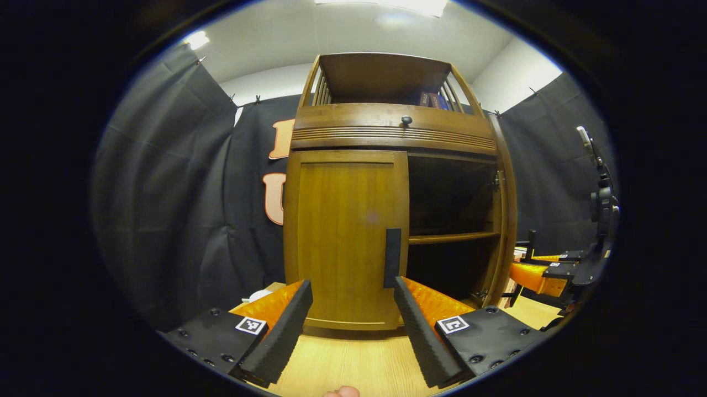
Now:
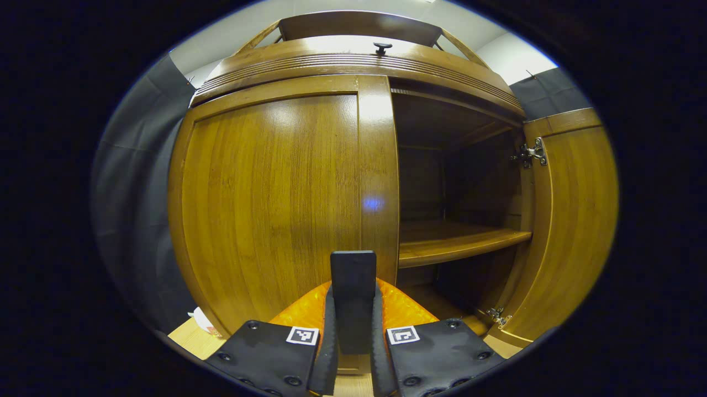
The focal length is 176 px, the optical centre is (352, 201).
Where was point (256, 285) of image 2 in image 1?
[341, 251]
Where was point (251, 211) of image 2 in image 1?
[346, 214]
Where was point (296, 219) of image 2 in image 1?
[368, 218]
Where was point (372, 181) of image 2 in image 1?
[400, 202]
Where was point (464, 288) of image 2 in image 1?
[462, 277]
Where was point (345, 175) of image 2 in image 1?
[389, 200]
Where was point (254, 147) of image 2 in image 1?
[347, 185]
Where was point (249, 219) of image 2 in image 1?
[345, 217]
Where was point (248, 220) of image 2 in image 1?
[344, 218]
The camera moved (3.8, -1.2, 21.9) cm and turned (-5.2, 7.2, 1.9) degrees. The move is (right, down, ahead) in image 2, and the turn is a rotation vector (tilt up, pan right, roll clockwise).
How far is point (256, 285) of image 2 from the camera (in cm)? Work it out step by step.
Same point in image 1: (341, 251)
Lens distortion: too large to triangulate
Estimated depth: about 14.8 cm
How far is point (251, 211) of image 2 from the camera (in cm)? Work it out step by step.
Same point in image 1: (346, 214)
Lens distortion: too large to triangulate
Estimated depth: about 14.8 cm
